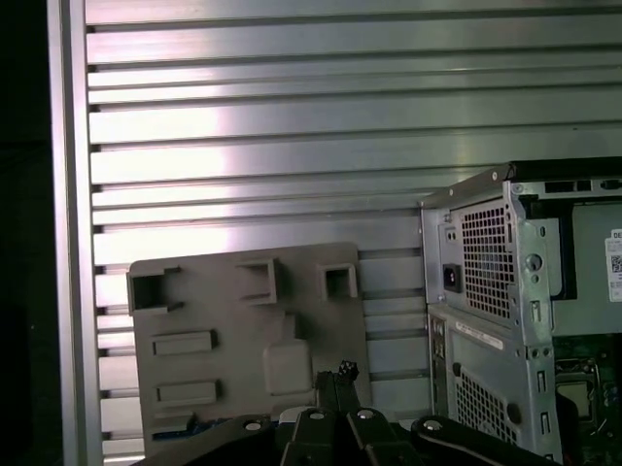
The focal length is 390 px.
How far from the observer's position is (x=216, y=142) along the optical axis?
37.9 centimetres

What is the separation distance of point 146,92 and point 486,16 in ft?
1.161

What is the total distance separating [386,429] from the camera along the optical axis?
0.335 feet

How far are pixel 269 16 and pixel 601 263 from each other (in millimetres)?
357

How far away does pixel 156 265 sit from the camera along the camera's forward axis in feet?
1.205

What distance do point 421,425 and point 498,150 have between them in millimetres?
350

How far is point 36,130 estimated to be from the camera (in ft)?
3.854

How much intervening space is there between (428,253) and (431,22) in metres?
0.236

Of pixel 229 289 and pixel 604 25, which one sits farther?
pixel 604 25

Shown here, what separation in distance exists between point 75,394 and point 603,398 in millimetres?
504

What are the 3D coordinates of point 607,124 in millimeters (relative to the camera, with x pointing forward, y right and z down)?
(392, 306, -116)

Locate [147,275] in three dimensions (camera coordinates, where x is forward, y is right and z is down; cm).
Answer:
(32.9, -14.1, 3.3)

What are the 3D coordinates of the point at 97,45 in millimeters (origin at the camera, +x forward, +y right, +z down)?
(379, -213, -192)

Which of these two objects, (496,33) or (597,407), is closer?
(597,407)

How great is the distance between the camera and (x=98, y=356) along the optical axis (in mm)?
369

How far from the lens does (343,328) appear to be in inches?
14.57

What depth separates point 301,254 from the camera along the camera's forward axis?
372mm

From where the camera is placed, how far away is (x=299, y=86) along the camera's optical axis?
383mm

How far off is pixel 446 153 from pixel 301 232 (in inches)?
6.52

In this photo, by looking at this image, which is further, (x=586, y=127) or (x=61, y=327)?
(x=586, y=127)

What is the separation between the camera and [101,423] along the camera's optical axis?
1.199 ft
